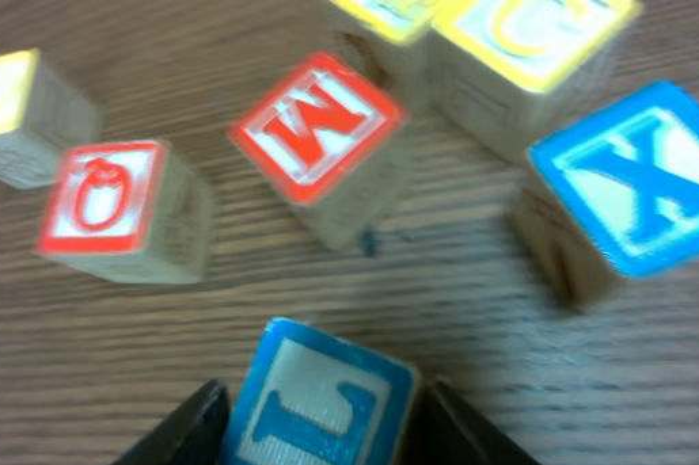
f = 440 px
Question: If a box is put right beside the blue block at (319,415) on its right-hand side in the picture, is it horizontally closer to the yellow-faced wooden cube at (15,114) than the blue block at (319,415) is?
Answer: no

Question: If the yellow-faced wooden cube at (15,114) is towed to the right on screen, is it being pulled toward the blue block at (319,415)?
Answer: yes

Question: Scanning the photo from top to bottom, do you reach the blue block at (319,415) after the yellow-faced wooden cube at (15,114)?
Answer: yes

Question: By the rule that equal-sized things look smaller with distance, which of two equal-sized objects at these positions would seem smallest, the yellow-faced wooden cube at (15,114) or the blue block at (319,415)?
Answer: the yellow-faced wooden cube

